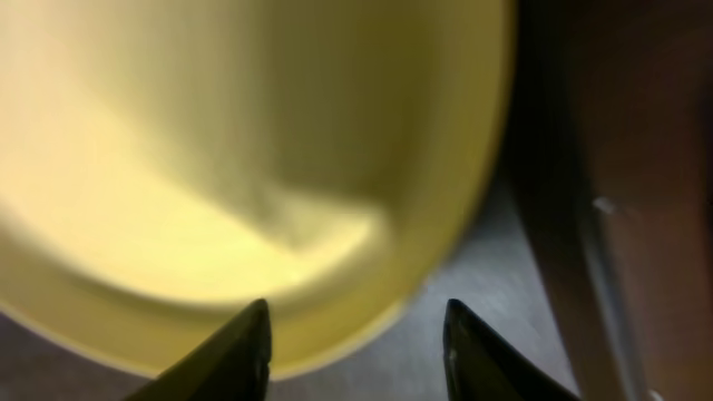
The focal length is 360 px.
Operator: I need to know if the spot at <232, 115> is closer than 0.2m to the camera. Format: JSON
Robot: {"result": true}
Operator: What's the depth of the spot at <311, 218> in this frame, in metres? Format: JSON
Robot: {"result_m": 0.107}
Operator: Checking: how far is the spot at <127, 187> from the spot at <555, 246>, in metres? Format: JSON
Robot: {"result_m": 0.131}
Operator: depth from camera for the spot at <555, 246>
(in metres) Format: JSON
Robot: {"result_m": 0.099}
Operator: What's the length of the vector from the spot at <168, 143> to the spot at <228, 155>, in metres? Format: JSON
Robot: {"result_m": 0.019}
